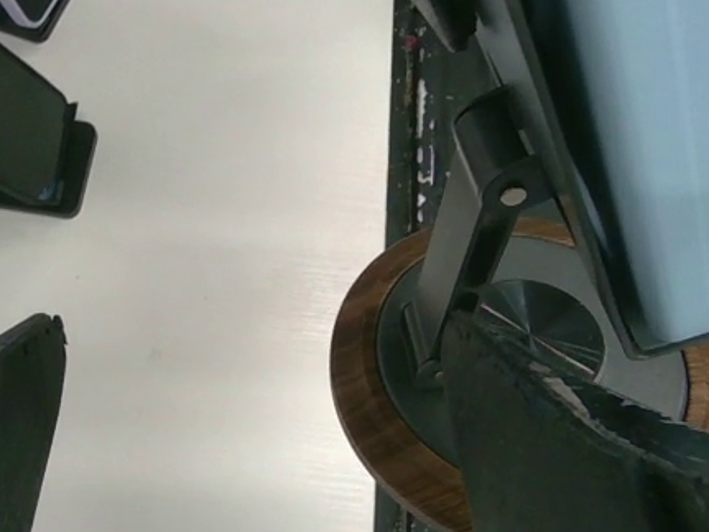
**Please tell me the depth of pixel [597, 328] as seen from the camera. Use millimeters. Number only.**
168

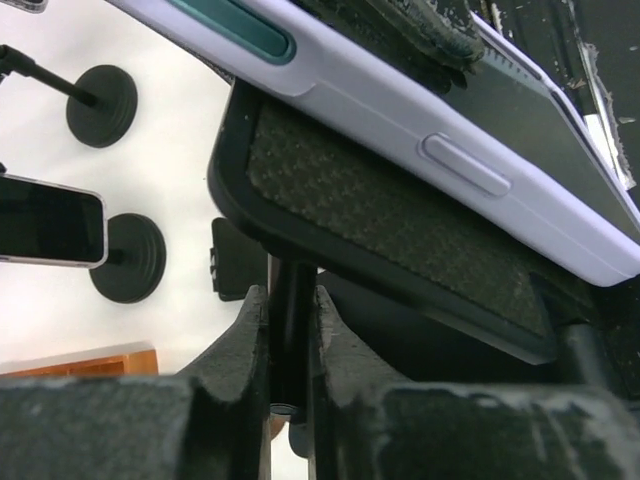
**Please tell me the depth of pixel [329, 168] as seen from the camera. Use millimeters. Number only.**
78

